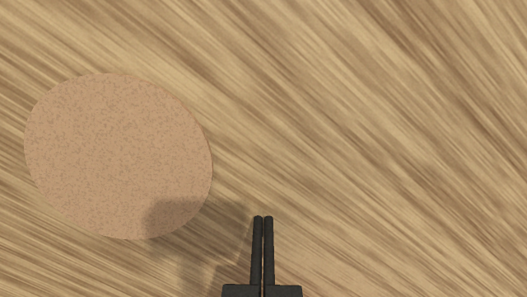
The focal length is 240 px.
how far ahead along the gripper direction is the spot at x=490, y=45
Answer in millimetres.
about 28 millimetres
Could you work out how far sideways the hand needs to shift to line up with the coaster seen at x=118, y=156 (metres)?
0.073 metres to the left
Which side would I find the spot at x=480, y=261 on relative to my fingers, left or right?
right
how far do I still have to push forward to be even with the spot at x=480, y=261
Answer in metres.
about 0.005 metres
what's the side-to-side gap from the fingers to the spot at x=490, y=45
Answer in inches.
4.4 inches to the right
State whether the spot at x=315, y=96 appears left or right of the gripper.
right
